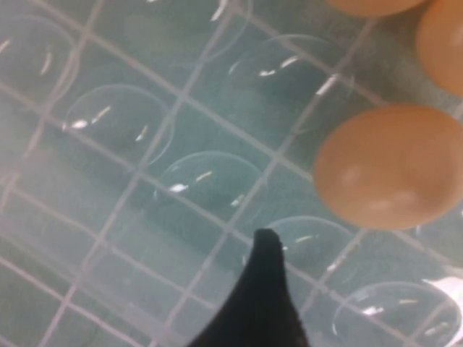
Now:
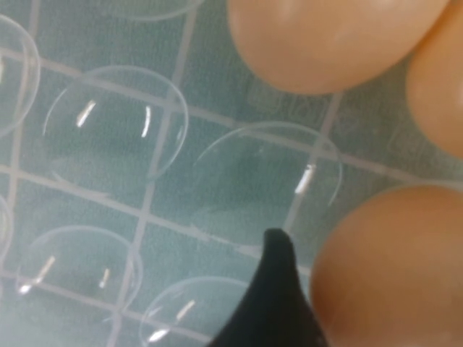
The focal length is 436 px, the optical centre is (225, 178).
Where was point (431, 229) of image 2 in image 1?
[414, 122]
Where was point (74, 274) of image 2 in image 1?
[112, 132]
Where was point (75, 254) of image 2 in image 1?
[118, 115]
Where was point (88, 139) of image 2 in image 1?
[158, 19]
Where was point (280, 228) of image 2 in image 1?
[292, 128]
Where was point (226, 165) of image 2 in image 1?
[263, 66]
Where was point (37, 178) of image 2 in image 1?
[104, 42]
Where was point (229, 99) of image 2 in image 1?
[282, 12]
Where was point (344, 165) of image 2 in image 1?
[355, 86]
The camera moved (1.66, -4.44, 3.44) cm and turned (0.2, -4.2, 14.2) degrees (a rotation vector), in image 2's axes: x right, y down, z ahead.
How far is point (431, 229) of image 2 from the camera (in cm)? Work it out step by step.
Match in image 1: (414, 122)
Lens distortion: small
Without the rotation = (414, 122) rotated by (-0.2, 4.2, -14.2) degrees = (433, 71)
Disparity in y = 71 − 229 = -158 px
Pixels from centre = 71 − 178 = -107 px
Depth = (focal length × move down − pixels from centre × move ahead) / disparity = (436 × (-4.44) − (-107) × 3.44) / (-158) = (-1935.84 − (-368.08)) / (-158) = -1567.76 / (-158) = 9.9 cm
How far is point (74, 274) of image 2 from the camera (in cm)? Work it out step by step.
Match in image 1: (112, 132)
Lens distortion: small
Without the rotation = (112, 132) rotated by (-0.2, 4.2, -14.2) degrees = (138, 159)
Disparity in y = 159 − 274 = -115 px
Pixels from centre = 159 − 178 = -19 px
Depth = (focal length × move down − pixels from centre × move ahead) / disparity = (436 × (-4.44) − (-19) × 3.44) / (-115) = (-1935.84 − (-65.36)) / (-115) = -1870.48 / (-115) = 16.3 cm
